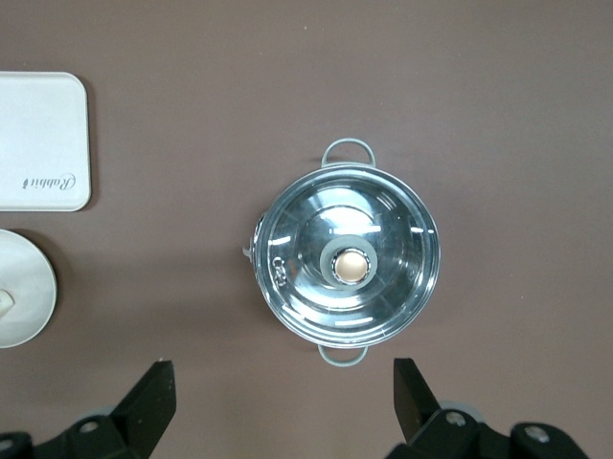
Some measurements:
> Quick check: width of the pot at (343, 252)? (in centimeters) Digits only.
24.0
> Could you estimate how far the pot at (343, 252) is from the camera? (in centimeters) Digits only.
43.5
